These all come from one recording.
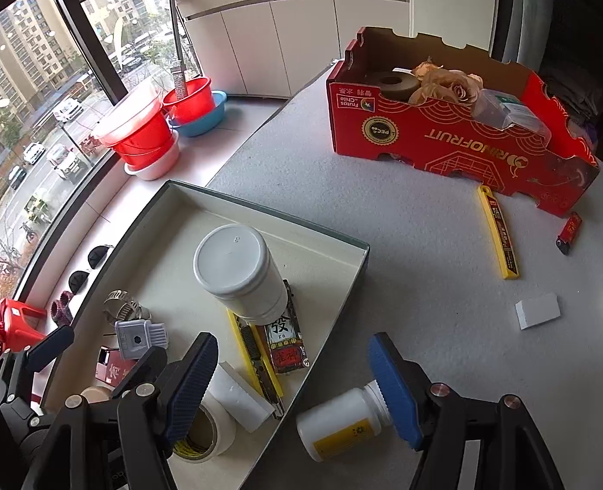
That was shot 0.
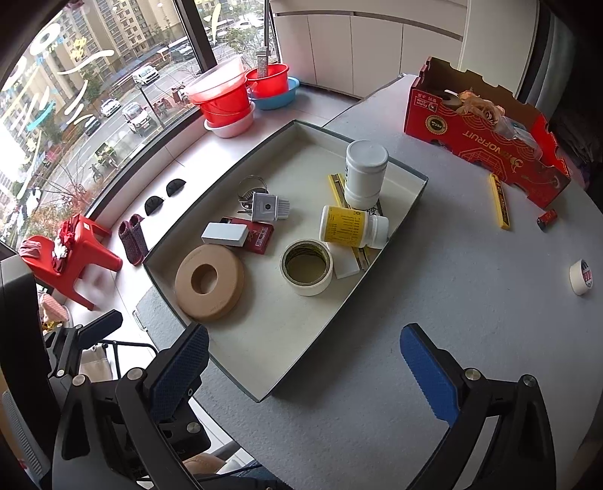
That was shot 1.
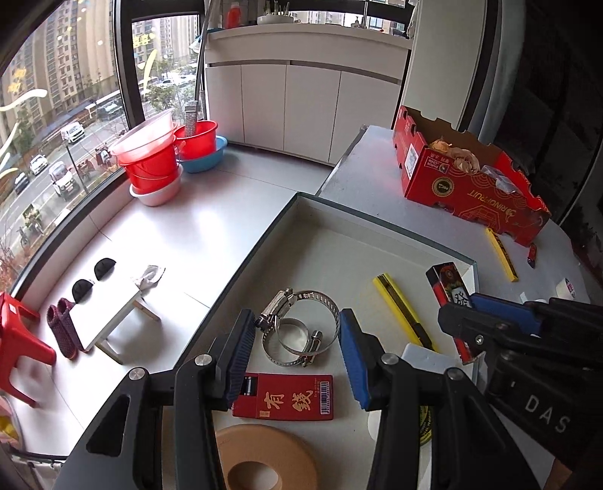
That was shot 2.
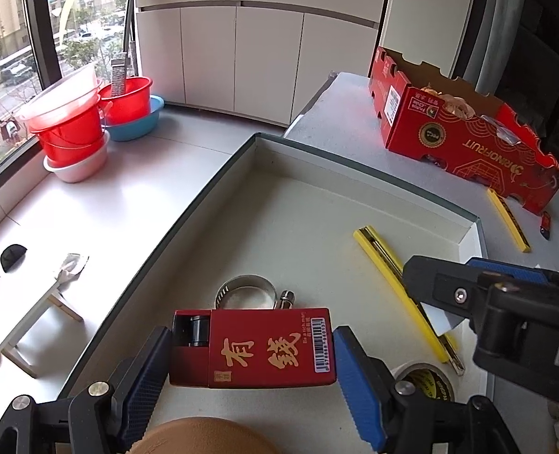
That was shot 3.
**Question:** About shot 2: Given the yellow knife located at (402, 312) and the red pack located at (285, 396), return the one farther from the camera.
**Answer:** yellow knife

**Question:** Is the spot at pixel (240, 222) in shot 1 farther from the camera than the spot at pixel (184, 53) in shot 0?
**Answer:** no

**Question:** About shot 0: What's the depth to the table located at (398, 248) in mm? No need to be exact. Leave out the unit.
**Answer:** 209

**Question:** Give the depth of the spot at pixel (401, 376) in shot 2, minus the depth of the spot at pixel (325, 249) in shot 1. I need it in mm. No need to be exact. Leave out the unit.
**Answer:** -144

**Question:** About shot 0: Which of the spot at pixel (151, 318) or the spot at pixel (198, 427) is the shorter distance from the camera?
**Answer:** spot at pixel (198, 427)

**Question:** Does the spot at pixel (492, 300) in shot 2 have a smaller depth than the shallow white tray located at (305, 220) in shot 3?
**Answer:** yes

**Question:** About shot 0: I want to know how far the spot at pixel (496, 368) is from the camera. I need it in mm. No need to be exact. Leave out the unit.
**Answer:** 145

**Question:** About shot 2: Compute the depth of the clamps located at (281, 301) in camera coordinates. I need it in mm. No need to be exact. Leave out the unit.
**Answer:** 121

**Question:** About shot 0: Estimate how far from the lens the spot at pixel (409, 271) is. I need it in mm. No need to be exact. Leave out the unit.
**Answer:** 197

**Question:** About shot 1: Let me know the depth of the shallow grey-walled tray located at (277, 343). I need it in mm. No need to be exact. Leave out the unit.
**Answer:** 211

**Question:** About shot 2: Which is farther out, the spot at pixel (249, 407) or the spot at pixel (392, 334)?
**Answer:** spot at pixel (392, 334)

